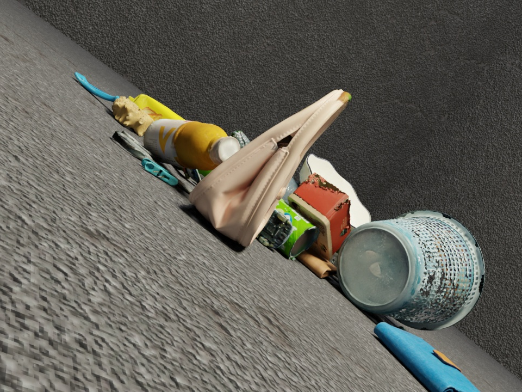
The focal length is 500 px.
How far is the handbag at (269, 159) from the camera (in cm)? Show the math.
Edges: (334, 90), (231, 239)
Actual span parallel to the image plane ≈ 23.4 cm
Span in pixels = √((334 − 231)² + (239 − 90)²) = 181 px
Distance = focal length × actual span ÷ span in pixels = 500 × 23.4 ÷ 181 = 64.6 cm
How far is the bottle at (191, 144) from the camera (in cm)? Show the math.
Edges: (143, 137), (240, 148)
Actual span parallel to the image plane ≈ 13.9 cm
Span in pixels = √((240 − 143)² + (148 − 137)²) = 98 px
Distance = focal length × actual span ÷ span in pixels = 500 × 13.9 ÷ 98 = 70.9 cm
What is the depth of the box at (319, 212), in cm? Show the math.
Edges: (288, 196), (346, 236)
Actual span parallel to the image plane ≈ 12.4 cm
Span in pixels = √((346 − 288)² + (236 − 196)²) = 70 px
Distance = focal length × actual span ÷ span in pixels = 500 × 12.4 ÷ 70 = 88.6 cm
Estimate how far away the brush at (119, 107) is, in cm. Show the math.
Edges: (74, 74), (147, 128)
Actual span parallel to the image plane ≈ 17.4 cm
Span in pixels = √((147 − 74)² + (128 − 74)²) = 91 px
Distance = focal length × actual span ÷ span in pixels = 500 × 17.4 ÷ 91 = 95.6 cm
